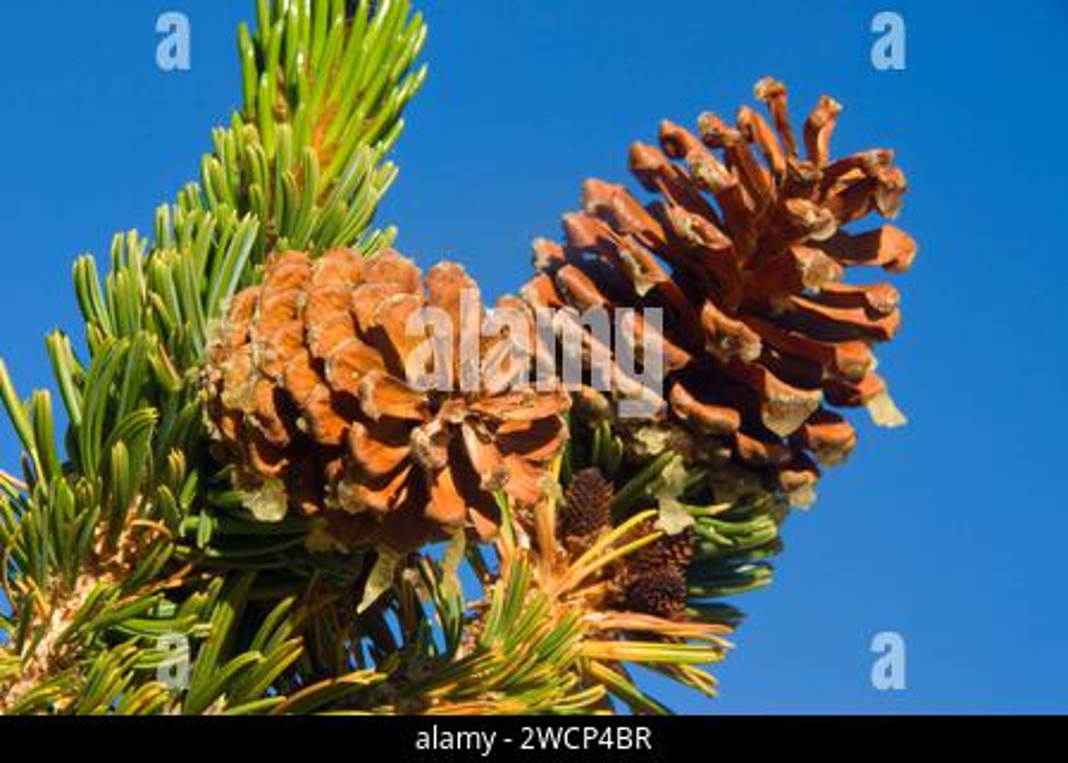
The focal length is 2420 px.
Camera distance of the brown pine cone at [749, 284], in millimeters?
408 millimeters.
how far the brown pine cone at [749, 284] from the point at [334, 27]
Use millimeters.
82 millimeters.
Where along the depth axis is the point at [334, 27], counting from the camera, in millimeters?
401 millimeters.
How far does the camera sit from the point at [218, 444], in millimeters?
357 millimeters.
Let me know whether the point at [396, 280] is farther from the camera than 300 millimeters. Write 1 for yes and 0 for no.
1
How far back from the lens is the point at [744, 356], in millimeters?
400 millimeters.
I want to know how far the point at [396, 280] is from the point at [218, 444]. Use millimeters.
36 millimeters.
